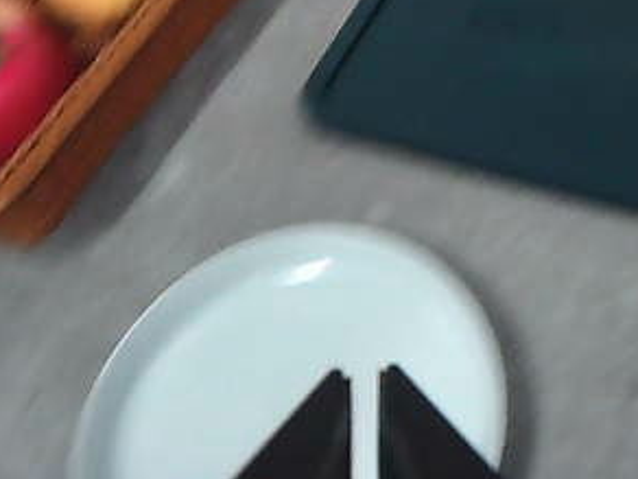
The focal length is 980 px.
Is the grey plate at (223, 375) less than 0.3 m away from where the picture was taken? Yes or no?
no
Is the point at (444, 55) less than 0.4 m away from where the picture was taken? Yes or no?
no
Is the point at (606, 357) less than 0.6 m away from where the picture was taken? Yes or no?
yes
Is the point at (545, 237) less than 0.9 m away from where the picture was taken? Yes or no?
yes
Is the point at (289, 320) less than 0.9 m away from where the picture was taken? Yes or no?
yes
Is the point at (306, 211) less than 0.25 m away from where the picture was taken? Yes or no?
no
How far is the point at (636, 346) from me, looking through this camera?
0.390 m
